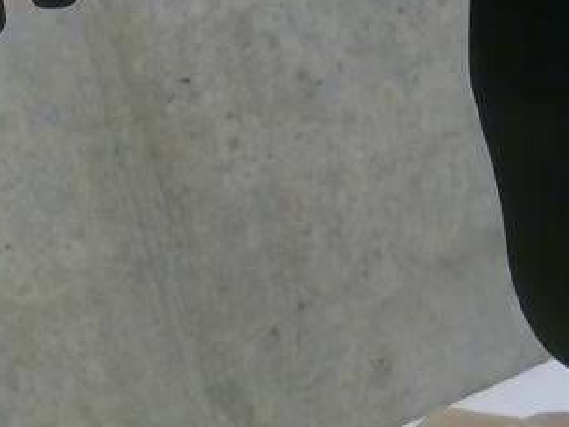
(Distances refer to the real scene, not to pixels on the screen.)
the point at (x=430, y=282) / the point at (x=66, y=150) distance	0.43 m
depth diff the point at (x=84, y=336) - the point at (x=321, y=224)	-0.11 m
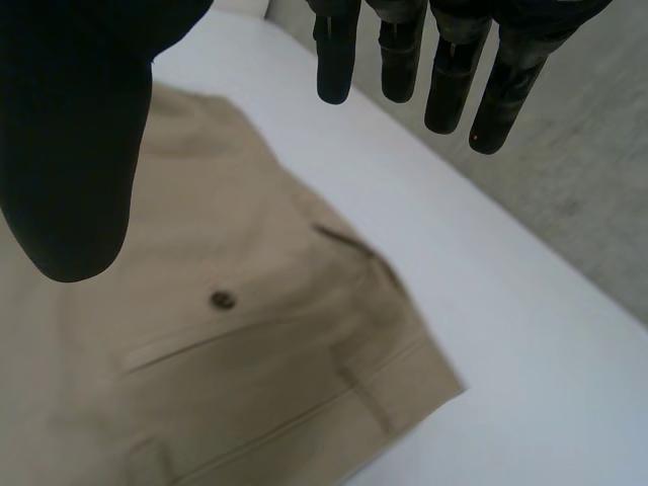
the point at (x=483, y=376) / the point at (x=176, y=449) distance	0.28 m
